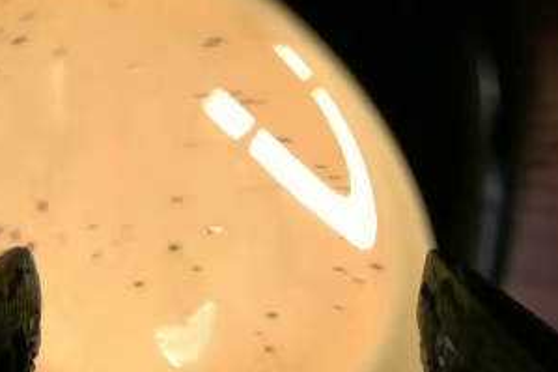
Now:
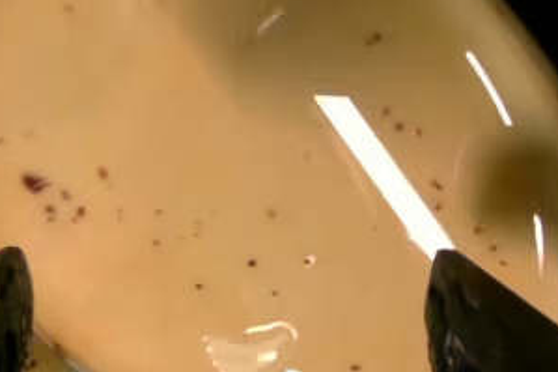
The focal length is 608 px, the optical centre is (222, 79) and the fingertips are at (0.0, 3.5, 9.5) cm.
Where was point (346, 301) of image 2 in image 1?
[252, 264]
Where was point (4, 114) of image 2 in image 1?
out of view
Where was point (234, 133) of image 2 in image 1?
[136, 146]
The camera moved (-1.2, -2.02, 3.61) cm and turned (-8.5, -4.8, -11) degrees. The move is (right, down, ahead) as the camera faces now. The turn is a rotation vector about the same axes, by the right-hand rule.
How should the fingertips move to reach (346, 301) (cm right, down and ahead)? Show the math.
In image 1: (252, 264)
Lens distortion: small
With the camera's turn undone = (252, 264) rotated by (8.5, 4.8, 11) degrees = (275, 177)
Parallax in y = 177 - 301 = -124 px
Pixels from centre = 177 - 79 = 98 px
Depth = (focal length × move down - pixels from centre × move ahead) / parallax = (608 × (-2.02) - 98 × 3.61) / (-124) = (-1228.16 - 353.78) / (-124) = -1581.94 / (-124) = 12.8 cm
Right of the camera = (x - centre x) × depth / focal length = (346 - 222) × 12.8 / 608 = 2.6 cm
Down from the camera = (y - centre y) × depth / focal length = (301 - 79) × 12.8 / 608 = 4.7 cm
Offset = (right, down, depth) - fingertips = (2.6, 4.7, 12.8) - (0.0, 3.5, 9.5) = (2.6, 1.2, 3.3) cm
Between the fingers? no
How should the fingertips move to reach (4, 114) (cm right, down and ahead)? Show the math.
In image 1: out of view, so can't triangulate
Depth by eye ≈ 15.4 cm
Right of the camera = (x - centre x) × depth / focal length = (4 - 222) × 15.4 / 608 = -5.5 cm
Down from the camera = (y - centre y) × depth / focal length = (114 - 79) × 15.4 / 608 = 0.9 cm
Offset = (right, down, depth) - fingertips = (-5.5, 0.9, 15.4) - (0.0, 3.5, 9.5) = (-5.5, -2.6, 5.9) cm
Between the fingers? no
